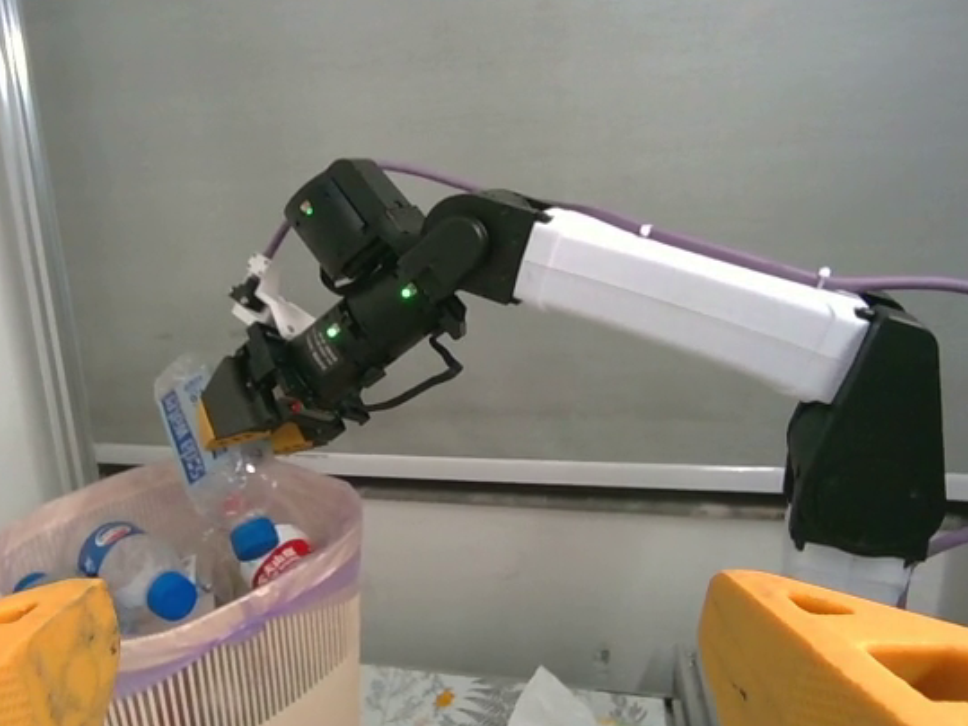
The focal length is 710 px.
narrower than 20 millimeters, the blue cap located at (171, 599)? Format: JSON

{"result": false}

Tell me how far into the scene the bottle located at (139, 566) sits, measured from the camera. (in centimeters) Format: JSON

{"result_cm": 50.5}

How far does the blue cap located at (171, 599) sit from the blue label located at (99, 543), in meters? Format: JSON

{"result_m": 0.091}

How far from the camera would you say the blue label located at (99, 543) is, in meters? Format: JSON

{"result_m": 0.537}

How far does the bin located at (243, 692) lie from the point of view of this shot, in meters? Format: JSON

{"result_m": 0.447}

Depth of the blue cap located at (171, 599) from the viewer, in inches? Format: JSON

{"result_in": 19.1}

